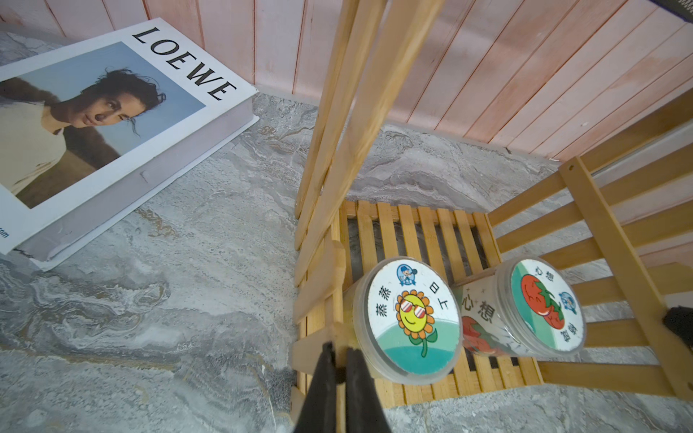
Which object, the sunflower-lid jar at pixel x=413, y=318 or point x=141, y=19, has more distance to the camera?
point x=141, y=19
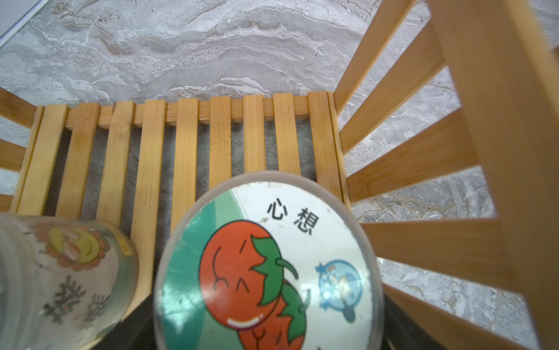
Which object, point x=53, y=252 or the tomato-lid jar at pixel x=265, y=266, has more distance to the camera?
point x=53, y=252
